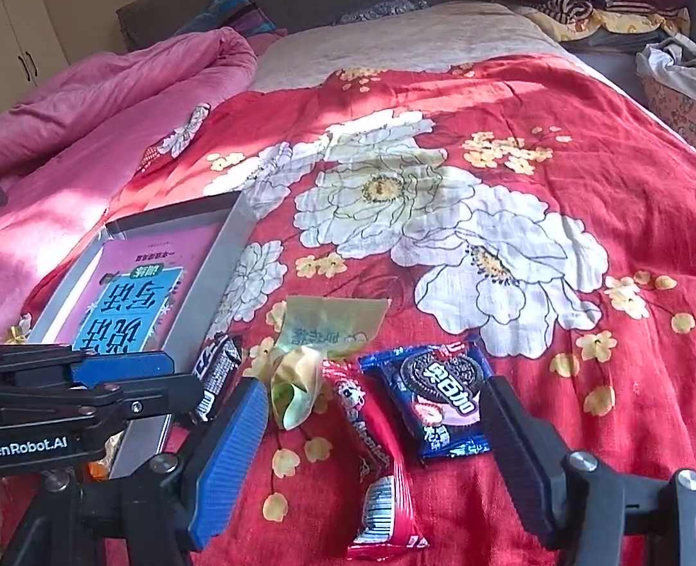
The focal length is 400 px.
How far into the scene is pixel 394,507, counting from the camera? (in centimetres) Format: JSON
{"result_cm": 14.8}
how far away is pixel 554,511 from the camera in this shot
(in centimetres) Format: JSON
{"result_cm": 6.0}
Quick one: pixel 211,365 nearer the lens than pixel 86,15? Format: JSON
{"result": true}
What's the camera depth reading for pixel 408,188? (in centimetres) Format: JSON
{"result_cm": 34.1}
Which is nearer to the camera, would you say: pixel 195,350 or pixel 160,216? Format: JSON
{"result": "pixel 195,350"}
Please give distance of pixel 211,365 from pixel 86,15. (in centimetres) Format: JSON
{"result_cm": 299.3}
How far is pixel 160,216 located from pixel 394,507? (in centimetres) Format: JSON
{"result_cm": 39.6}
